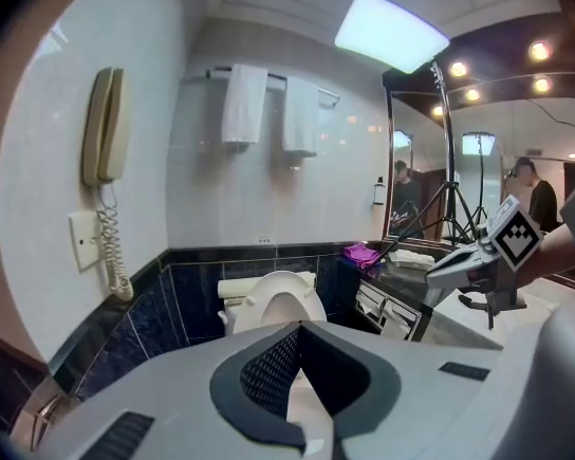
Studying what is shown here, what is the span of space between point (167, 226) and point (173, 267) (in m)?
0.167

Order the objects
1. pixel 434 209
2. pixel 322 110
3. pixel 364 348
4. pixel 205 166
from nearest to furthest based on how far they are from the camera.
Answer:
1. pixel 364 348
2. pixel 205 166
3. pixel 322 110
4. pixel 434 209

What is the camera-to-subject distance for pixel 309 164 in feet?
2.331

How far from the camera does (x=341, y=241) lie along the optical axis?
83.6 cm

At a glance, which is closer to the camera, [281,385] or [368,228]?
[281,385]

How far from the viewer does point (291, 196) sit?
70.6cm

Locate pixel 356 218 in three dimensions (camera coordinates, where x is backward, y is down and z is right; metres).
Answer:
(-0.844, -0.068, 0.384)

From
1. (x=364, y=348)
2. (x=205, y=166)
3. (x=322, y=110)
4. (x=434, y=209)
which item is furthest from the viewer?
(x=434, y=209)

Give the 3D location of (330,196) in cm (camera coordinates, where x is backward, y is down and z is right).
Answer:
(-77.1, -17.0, 21.1)

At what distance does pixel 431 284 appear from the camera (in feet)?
0.642

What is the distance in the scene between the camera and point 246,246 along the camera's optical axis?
67.4 centimetres

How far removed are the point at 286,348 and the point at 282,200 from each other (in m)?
0.648

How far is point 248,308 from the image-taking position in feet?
1.637

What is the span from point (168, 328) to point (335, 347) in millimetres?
691

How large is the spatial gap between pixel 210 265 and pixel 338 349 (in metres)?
0.676

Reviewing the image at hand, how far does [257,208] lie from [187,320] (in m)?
0.622

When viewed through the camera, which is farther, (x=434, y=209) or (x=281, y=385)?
(x=434, y=209)

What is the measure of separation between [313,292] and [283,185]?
1.504 feet

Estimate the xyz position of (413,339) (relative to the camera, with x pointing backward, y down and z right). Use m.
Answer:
(-0.397, 0.389, 0.447)

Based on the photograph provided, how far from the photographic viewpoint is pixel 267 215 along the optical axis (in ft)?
2.252

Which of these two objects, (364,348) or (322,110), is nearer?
(364,348)

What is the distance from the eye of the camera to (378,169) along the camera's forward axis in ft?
2.788

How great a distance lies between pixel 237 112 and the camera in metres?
0.499
